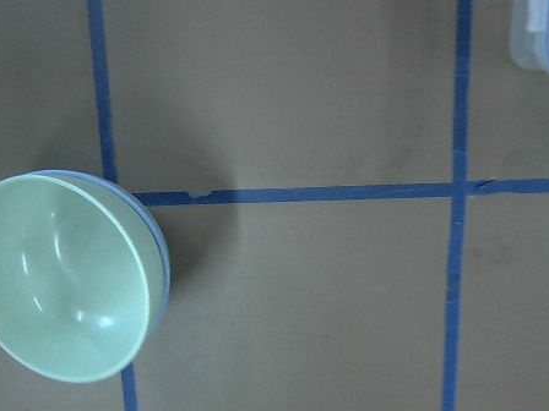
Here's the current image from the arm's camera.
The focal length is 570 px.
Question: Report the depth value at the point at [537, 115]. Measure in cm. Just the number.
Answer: 38.2

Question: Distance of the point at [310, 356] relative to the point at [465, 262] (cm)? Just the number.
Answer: 13.3

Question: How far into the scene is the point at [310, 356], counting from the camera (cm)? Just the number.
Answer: 42.6

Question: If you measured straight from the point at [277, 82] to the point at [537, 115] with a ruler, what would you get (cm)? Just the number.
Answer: 17.7

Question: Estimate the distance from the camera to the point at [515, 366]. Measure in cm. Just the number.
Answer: 41.8

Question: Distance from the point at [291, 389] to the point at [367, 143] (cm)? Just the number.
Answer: 19.5

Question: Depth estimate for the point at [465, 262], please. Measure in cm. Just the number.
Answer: 40.5

